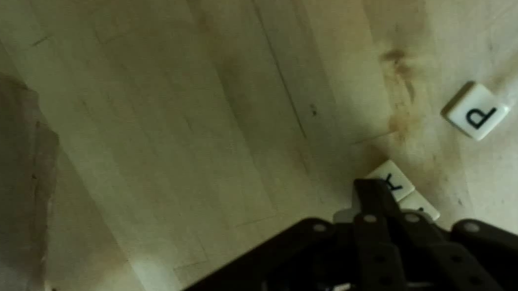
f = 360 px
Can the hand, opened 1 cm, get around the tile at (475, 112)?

No.

